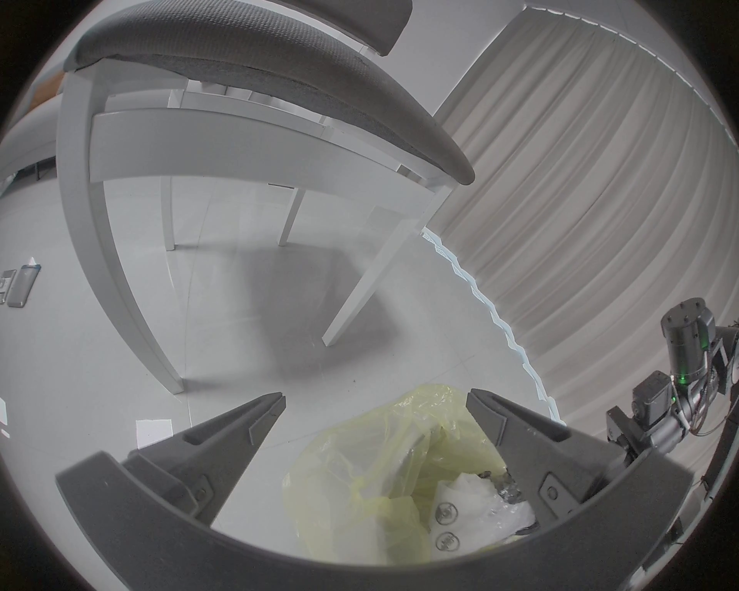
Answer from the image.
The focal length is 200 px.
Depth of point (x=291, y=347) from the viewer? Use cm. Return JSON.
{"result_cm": 41.9}
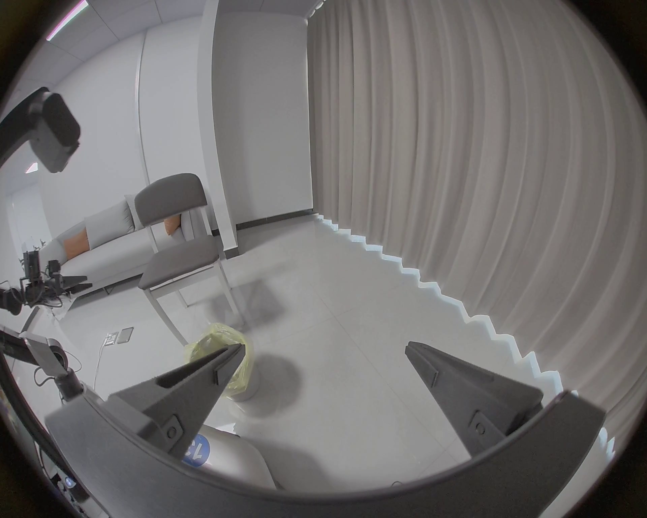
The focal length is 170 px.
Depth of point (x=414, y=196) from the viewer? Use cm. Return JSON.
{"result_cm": 100.8}
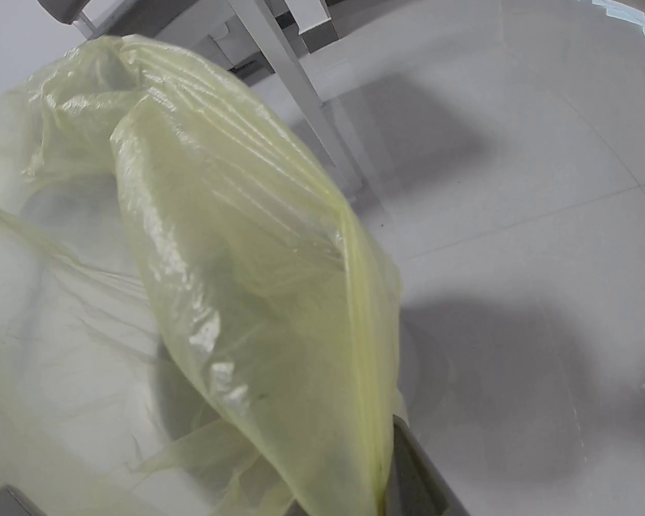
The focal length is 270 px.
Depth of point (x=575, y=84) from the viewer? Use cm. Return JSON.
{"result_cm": 36.6}
